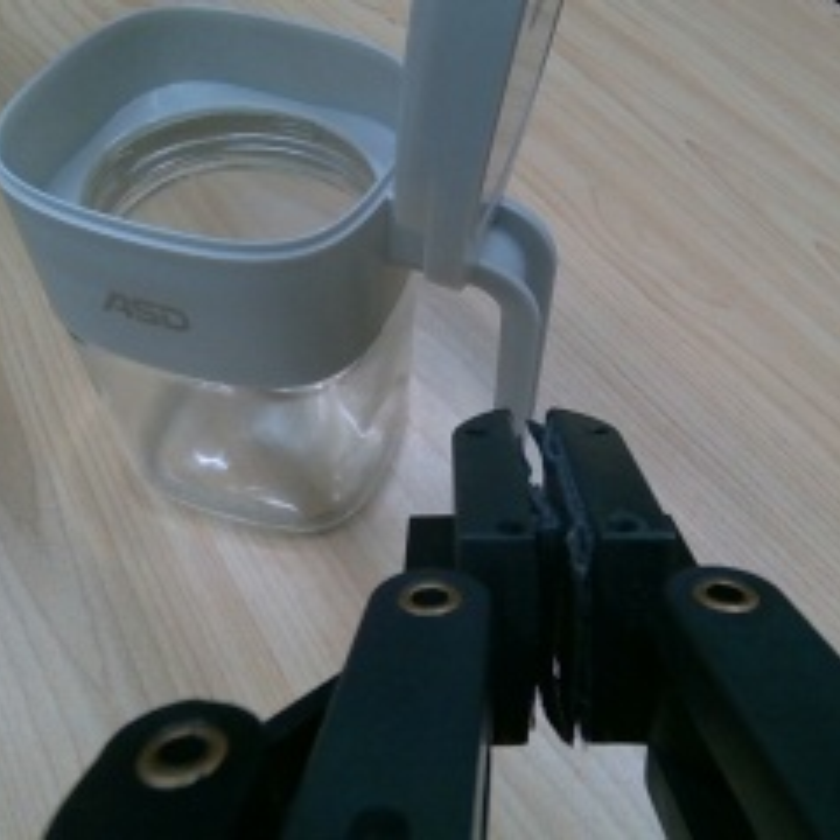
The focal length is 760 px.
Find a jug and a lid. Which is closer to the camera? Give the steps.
Jug: at (246, 169), depth: about 18.3 cm
Lid: at (477, 43), depth: about 10.2 cm
Comparison: 10.2 < 18.3
Closer: lid
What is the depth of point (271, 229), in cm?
28.1
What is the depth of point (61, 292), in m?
0.14
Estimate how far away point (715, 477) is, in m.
0.24
